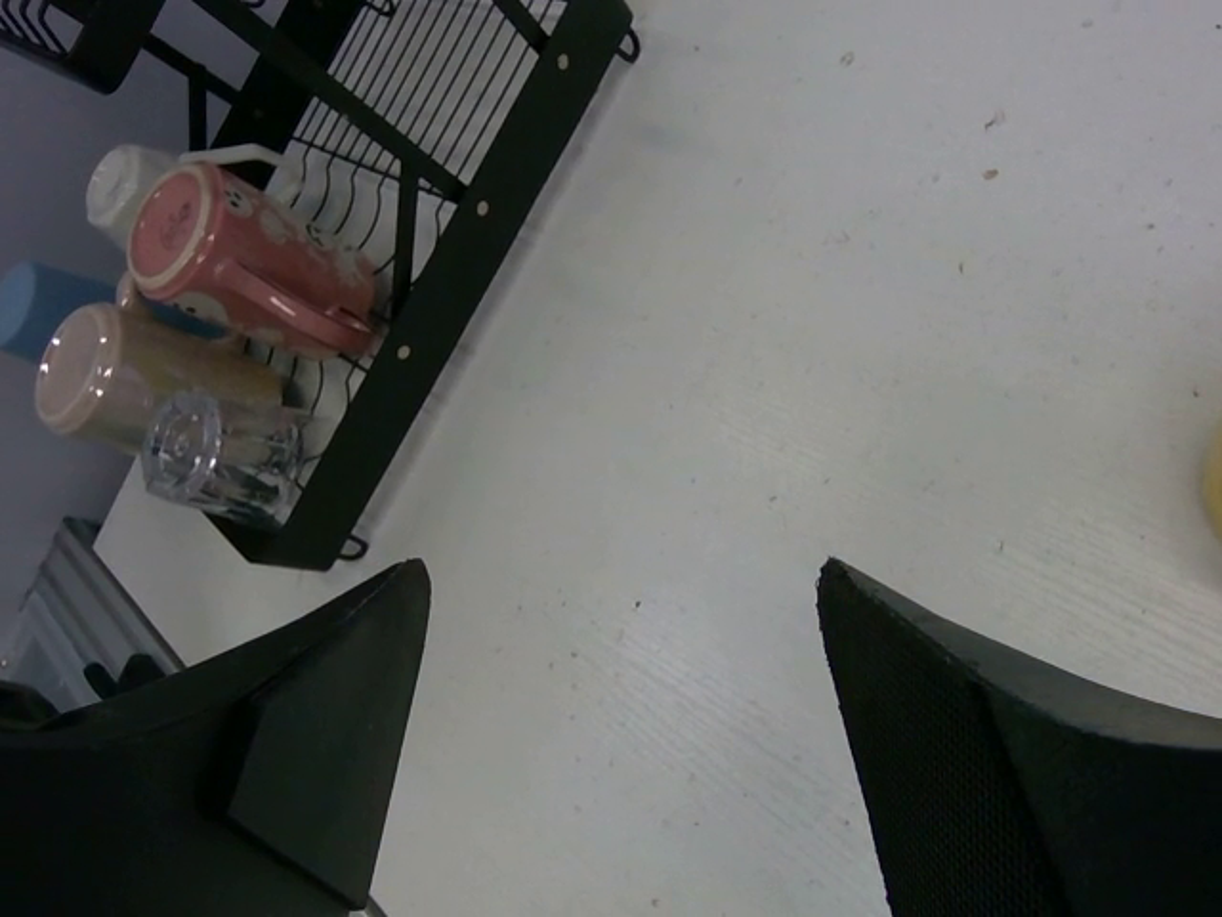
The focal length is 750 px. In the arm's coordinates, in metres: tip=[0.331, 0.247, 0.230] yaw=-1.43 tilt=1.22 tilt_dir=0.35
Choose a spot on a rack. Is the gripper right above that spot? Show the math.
Rack: at (480, 213)
Where the gripper would land: (864, 632)
Error right in the picture ≈ -0.179 m
Error up in the picture ≈ 0.238 m
Picture right, in the arm's axes = (cos(yaw), sin(yaw)) = (cos(-1.43), sin(-1.43)) = (0.140, -0.990)
Picture up, in the arm's axes = (-sin(yaw), cos(yaw)) = (0.990, 0.140)
Move = error right × picture right + error up × picture up = -0.179 × (0.140, -0.990) + 0.238 × (0.990, 0.140) = (0.211, 0.211) m
New position = tip + move = (0.331, 0.247) + (0.211, 0.211) = (0.542, 0.458) m
Length of the move = √(0.211² + 0.211²) = 0.298 m
Lined up (within 0.02 m)? 0.298 ≥ 0.02, so no
